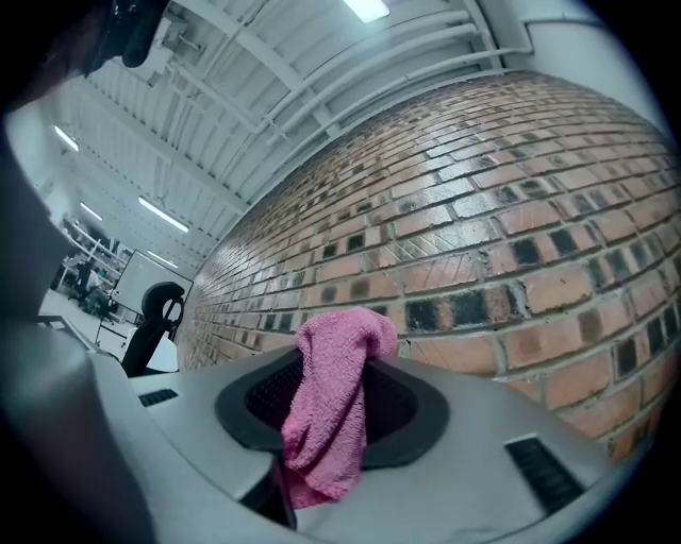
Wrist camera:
**Which is closest to the camera between the surface at column 276, row 124 and the surface at column 393, row 377?**
the surface at column 393, row 377

**Estimate depth: the surface at column 292, row 252.**
about 534 millimeters

**So how much further back is the surface at column 242, row 155 than the surface at column 474, row 349, then?**
about 1378 millimeters

**In this picture, how far from the camera is the surface at column 450, row 274?**
about 215 millimeters

**What distance separates the surface at column 294, row 158 from the camera?**
about 1363 millimeters

